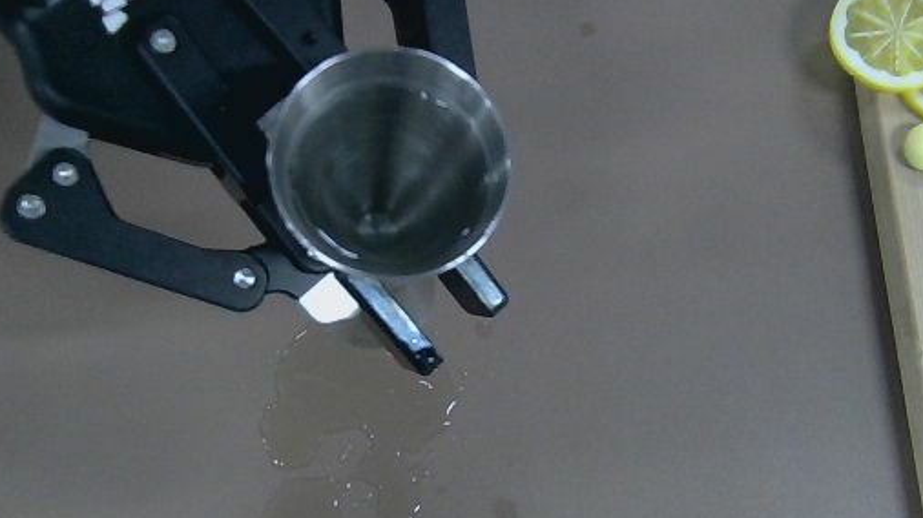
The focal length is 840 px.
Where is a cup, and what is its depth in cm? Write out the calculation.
Location: (387, 145)
Endpoints: (270, 175), (507, 152)
Size in the image = sqrt((507 - 270)^2 + (175 - 152)^2) = 238 px
Physical size ≈ 4.7 cm
Distance from the camera = focal length * physical size / size in the image = 840 * 4.7 / 238 = 16.6 cm
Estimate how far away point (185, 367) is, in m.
0.38
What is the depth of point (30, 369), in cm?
37.8
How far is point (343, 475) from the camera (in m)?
0.38
